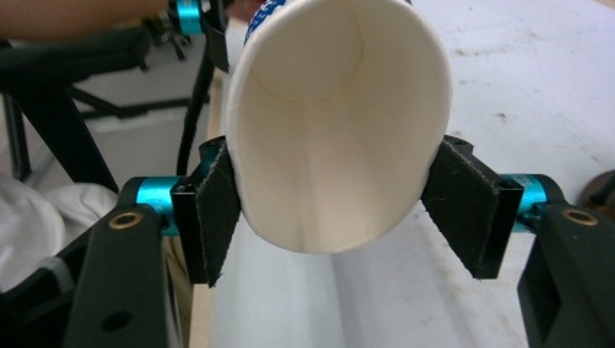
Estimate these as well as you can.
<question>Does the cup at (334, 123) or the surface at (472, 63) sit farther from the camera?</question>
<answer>the surface at (472, 63)</answer>
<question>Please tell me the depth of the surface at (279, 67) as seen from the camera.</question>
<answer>0.148 m</answer>
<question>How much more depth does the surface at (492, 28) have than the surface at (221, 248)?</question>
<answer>0.313 m</answer>
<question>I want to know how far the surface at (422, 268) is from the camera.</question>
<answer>0.195 m</answer>
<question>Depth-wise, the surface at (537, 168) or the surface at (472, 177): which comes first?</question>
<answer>the surface at (472, 177)</answer>
